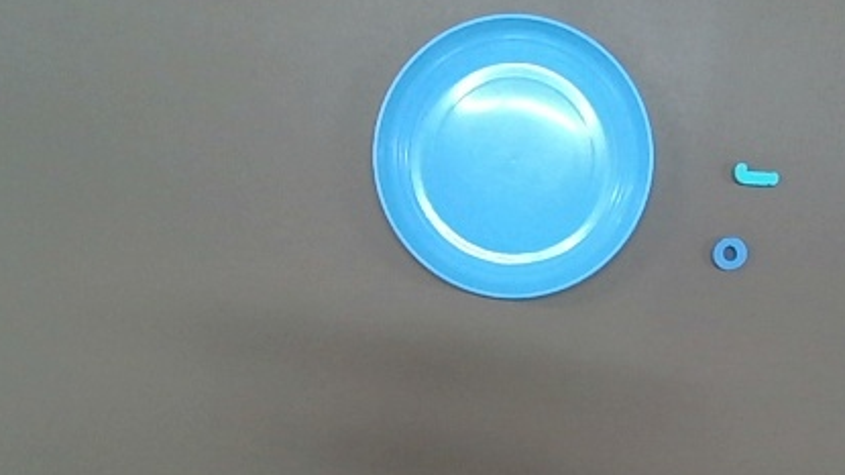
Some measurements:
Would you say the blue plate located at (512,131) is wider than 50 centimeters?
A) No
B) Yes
A
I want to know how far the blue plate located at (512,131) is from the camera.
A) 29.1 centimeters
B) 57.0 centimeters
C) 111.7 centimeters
B
